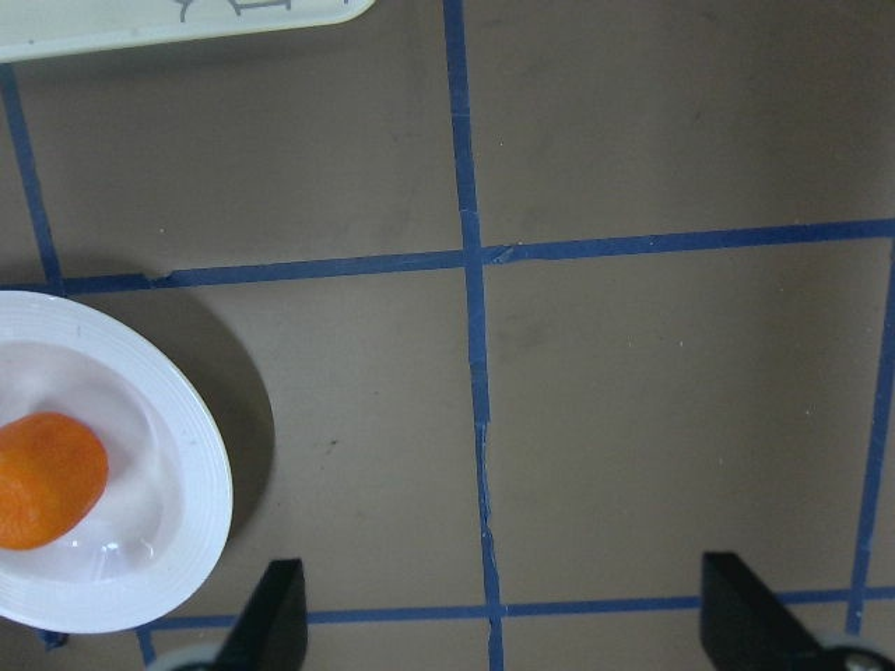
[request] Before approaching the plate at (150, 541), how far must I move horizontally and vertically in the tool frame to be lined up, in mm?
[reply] Shift 203mm to the left and 101mm down.
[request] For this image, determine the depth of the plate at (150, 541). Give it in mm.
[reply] The camera is 413mm from the plate at (150, 541).
